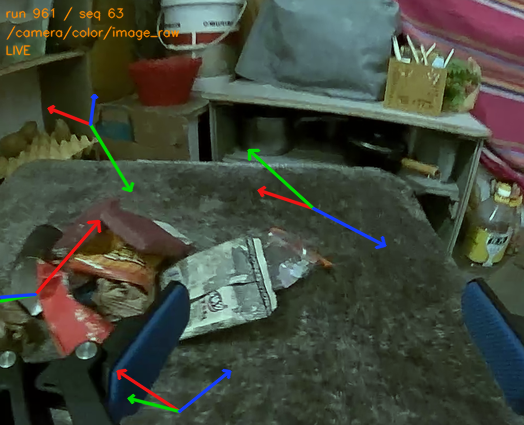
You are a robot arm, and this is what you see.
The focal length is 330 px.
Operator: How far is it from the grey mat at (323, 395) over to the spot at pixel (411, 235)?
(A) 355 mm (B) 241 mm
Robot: (B)
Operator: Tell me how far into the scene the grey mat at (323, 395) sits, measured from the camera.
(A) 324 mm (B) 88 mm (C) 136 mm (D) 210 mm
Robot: (D)
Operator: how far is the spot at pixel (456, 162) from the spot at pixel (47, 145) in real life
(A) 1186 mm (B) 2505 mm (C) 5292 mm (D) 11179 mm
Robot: (A)
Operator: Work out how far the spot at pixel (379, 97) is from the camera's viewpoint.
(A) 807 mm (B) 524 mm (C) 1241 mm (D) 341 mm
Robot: (A)
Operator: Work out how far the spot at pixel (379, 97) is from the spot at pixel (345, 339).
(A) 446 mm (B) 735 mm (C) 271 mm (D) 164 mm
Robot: (B)
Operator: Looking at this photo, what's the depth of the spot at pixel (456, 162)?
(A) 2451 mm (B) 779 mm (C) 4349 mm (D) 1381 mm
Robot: (B)
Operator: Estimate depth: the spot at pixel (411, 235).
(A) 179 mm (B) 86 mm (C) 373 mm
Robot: (C)
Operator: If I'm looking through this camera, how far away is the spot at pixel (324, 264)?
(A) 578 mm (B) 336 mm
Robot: (B)
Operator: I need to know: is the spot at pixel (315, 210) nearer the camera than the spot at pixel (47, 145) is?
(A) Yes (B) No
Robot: (A)
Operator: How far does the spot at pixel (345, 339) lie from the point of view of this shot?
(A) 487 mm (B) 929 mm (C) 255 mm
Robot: (C)
